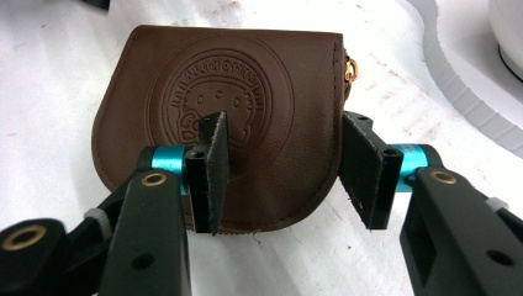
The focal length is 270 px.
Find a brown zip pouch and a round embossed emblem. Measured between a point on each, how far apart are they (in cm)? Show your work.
Brown zip pouch: at (262, 74), depth ≈ 10.2 cm
Round embossed emblem: at (223, 75), depth ≈ 10.3 cm
Gap across the image ≈ 1.5 cm
Depth gap = 10.3 - 10.2 = 0.1 cm
Straight-line distance = √(gap across the image² + depth gap²) = √(1.5² + 0.1²) = 1.5 cm
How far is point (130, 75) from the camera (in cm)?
11.1
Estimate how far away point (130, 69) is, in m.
0.112
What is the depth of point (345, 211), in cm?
12.9
